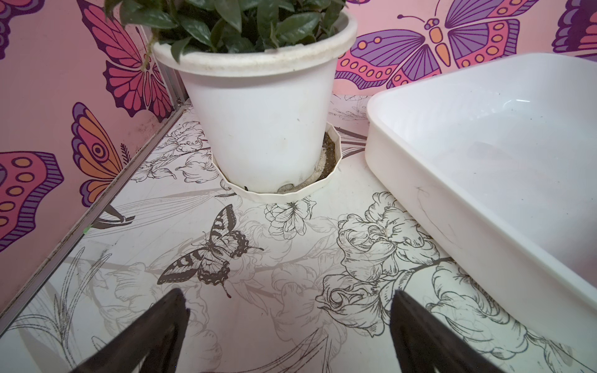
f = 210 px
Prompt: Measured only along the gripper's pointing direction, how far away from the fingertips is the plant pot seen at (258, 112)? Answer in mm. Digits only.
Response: 95

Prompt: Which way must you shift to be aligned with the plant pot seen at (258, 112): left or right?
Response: left

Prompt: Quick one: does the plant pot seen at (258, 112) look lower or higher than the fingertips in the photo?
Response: higher

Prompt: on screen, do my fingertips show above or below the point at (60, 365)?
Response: above

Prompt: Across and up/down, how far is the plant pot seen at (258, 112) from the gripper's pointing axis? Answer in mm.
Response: 22 left, 62 up

